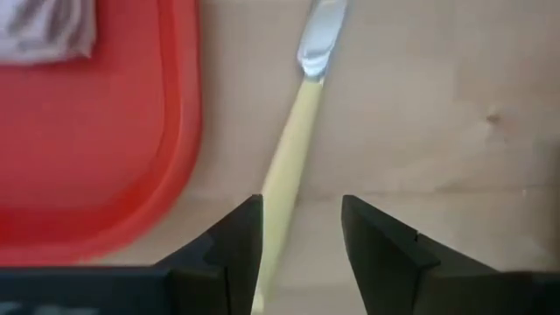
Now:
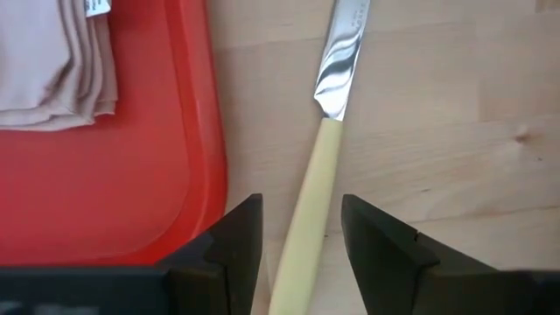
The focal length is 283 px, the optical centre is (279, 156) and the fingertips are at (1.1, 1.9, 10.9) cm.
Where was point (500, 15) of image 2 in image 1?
out of view
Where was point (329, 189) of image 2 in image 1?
[304, 155]
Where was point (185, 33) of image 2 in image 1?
out of view
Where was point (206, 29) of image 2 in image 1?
out of view
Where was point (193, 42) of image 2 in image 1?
out of view
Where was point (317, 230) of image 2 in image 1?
[290, 197]
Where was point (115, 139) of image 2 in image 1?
[88, 83]
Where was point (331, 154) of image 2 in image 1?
[308, 117]
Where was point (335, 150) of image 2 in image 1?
[313, 113]
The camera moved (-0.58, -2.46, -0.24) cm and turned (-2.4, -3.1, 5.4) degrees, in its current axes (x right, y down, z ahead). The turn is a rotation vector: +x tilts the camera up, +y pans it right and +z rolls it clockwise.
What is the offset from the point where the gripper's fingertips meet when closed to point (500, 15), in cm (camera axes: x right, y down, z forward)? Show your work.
In image 1: out of view, so can't triangulate
Depth by eye ≈ 12.3 cm
Right of the camera = (x - centre x) × depth / focal length = (500 - 279) × 12.3 / 283 = 9.6 cm
Down from the camera = (y - centre y) × depth / focal length = (15 - 156) × 12.3 / 283 = -6.1 cm
Offset = (right, down, depth) - fingertips = (9.6, -6.1, 12.3) - (1.1, 1.9, 10.9) = (8.5, -8.0, 1.4) cm
Between the fingers? no
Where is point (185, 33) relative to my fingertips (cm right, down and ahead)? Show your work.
In image 1: out of view, so can't triangulate
Depth by eye ≈ 11.3 cm
Right of the camera = (x - centre x) × depth / focal length = (185 - 279) × 11.3 / 283 = -3.8 cm
Down from the camera = (y - centre y) × depth / focal length = (33 - 156) × 11.3 / 283 = -4.9 cm
Offset = (right, down, depth) - fingertips = (-3.8, -4.9, 11.3) - (1.1, 1.9, 10.9) = (-4.9, -6.8, 0.4) cm
Between the fingers? no
